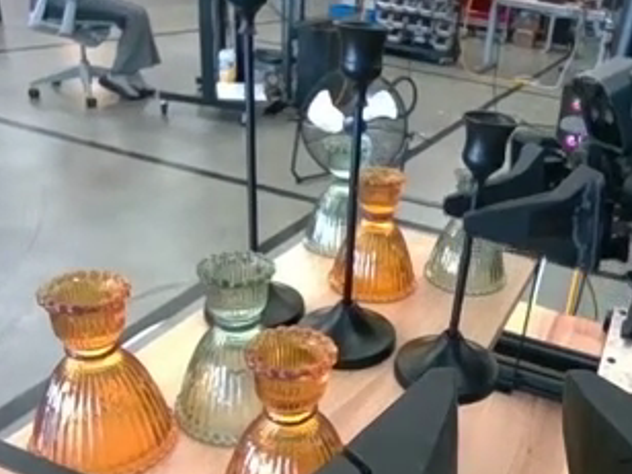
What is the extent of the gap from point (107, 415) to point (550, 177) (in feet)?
0.958

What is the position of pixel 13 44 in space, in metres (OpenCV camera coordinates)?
(-2.301, -1.490, 5.859)

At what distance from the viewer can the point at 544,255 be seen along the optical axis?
1.221 feet

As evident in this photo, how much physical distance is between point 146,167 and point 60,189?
18.19 inches

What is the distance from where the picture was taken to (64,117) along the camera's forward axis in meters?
4.225

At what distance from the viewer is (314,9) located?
4.997 metres

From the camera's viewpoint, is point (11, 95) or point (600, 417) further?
point (11, 95)

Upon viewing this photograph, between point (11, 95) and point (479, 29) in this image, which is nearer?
point (11, 95)

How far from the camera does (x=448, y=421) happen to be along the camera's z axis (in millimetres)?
82

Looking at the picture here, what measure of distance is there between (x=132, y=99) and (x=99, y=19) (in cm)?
49.6

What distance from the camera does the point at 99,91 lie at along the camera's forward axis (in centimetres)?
481.1

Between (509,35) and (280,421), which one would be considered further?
(509,35)

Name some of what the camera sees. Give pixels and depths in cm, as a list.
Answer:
- shelf (507,460): 54.8 cm

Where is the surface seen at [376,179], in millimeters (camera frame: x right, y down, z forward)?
(46, -42, 499)

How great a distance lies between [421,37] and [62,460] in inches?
220.55

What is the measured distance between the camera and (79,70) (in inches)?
189.98

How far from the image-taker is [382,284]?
1.672ft

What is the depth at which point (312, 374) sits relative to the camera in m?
0.291
